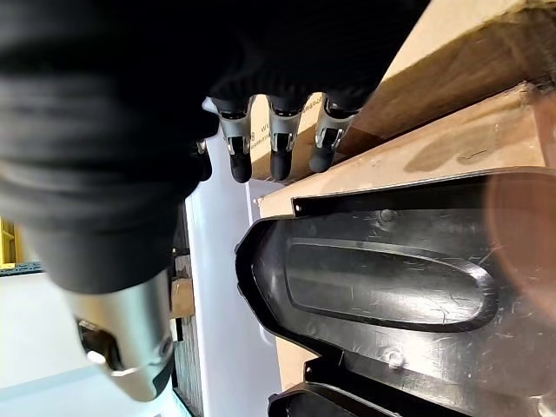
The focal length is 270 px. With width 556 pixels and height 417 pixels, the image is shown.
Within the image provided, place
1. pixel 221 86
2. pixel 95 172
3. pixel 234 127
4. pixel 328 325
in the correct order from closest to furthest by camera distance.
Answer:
pixel 95 172 < pixel 221 86 < pixel 234 127 < pixel 328 325

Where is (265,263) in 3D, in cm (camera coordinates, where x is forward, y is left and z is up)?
(31.0, -0.1, -4.7)

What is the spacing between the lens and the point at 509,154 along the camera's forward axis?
6.17 inches

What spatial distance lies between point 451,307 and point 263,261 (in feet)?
0.598

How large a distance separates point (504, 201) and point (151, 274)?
0.188 meters

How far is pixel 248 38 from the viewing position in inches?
2.29

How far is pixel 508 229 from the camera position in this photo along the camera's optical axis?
0.503ft

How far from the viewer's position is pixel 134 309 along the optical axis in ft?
0.208

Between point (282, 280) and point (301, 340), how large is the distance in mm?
61

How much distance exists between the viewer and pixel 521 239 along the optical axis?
14.9 cm

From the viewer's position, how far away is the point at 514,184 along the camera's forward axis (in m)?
0.152

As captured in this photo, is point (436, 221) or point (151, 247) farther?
point (436, 221)

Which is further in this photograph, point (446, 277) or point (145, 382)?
point (446, 277)

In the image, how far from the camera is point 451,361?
17.4 centimetres

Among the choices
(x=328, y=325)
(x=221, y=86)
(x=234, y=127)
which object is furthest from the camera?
(x=328, y=325)

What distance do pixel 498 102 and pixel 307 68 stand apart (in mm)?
165

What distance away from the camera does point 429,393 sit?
0.602 feet

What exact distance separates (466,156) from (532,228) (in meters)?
0.056

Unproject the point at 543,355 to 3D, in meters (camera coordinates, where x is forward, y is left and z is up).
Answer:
(0.141, -0.146, -0.070)

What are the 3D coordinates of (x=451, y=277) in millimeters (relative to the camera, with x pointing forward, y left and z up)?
(175, -119, -35)

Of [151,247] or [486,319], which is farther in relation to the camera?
[486,319]

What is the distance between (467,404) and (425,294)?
0.221 feet

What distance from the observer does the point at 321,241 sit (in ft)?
0.833
